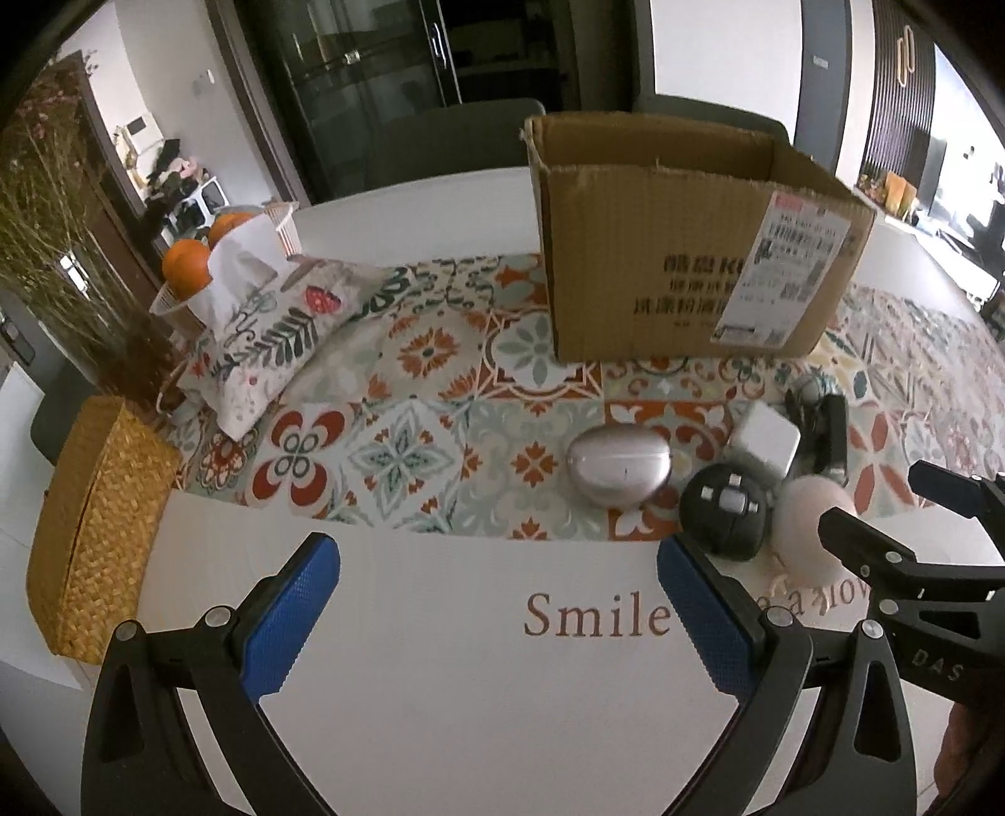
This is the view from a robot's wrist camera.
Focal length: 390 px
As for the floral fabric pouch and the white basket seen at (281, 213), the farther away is the white basket.
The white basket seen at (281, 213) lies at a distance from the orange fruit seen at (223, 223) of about 12 cm.
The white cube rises 3 cm from the tabletop.
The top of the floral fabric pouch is 7 cm above the tabletop.
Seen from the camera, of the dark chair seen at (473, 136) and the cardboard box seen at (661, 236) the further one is the dark chair.
